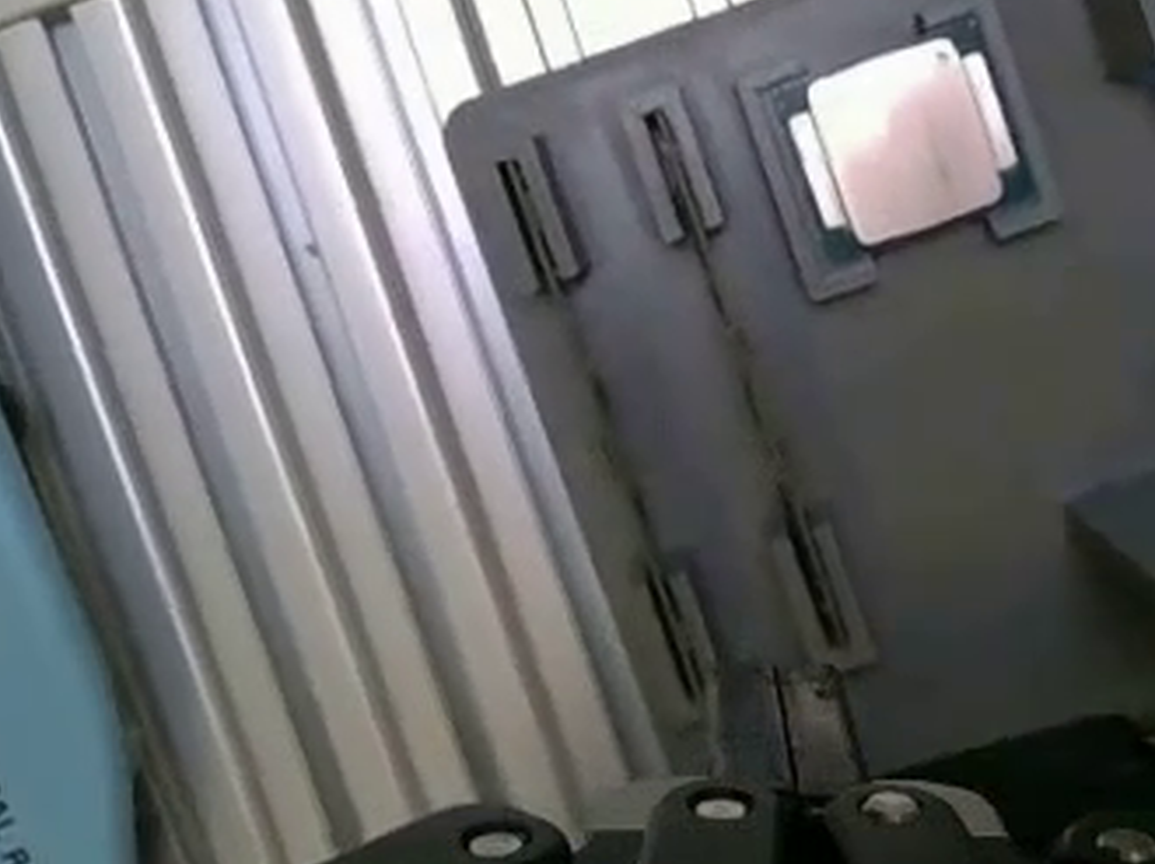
> Am I right that the square silver processor at (x=901, y=141) is wider than 1 inch? Return a boolean.
true
> Please estimate how far the square silver processor at (x=901, y=141) lies from the grey parts tray at (x=831, y=438). Reply in plain English.
Straight-line distance, the square silver processor at (x=901, y=141) to the grey parts tray at (x=831, y=438): 3.0 inches.
